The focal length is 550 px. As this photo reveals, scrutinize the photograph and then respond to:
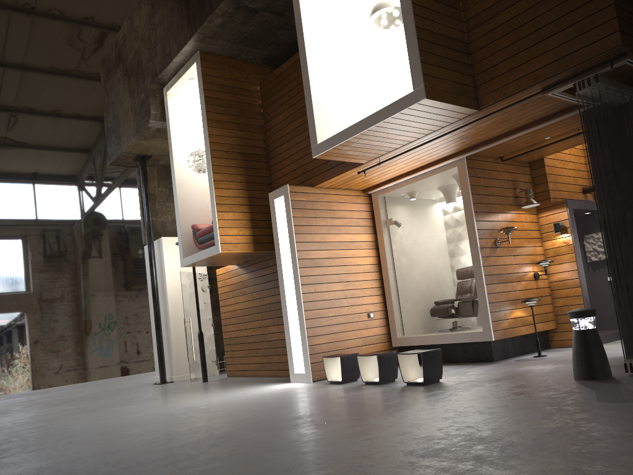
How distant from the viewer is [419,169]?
8.51 meters

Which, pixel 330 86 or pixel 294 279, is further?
pixel 294 279

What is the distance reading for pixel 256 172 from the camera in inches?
382

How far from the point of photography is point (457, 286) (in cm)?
976

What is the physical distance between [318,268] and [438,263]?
2696 mm

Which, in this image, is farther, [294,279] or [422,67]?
[294,279]

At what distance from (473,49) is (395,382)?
4.15 m

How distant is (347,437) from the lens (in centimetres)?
411

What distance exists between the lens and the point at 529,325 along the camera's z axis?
328 inches

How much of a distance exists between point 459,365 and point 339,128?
12.6 feet

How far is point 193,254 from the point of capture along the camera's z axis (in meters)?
9.80

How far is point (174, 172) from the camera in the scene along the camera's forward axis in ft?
34.0

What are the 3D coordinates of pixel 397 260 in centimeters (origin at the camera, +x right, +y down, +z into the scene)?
(141, -7, 953)

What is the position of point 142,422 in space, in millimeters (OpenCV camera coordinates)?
(-2006, 1812, 6313)

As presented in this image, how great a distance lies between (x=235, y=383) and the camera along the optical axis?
9.82 m

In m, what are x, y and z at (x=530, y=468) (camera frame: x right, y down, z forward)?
(1.10, 1.05, 2.82)

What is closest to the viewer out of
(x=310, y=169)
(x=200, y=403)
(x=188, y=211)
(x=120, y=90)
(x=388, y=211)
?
(x=200, y=403)

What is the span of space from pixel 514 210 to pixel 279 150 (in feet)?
13.3

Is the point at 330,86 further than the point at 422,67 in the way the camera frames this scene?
Yes

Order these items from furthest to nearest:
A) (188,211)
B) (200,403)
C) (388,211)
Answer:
(188,211) > (388,211) > (200,403)

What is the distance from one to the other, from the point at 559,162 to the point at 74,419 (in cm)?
847

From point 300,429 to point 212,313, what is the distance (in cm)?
918

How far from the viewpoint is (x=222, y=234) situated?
29.8 feet
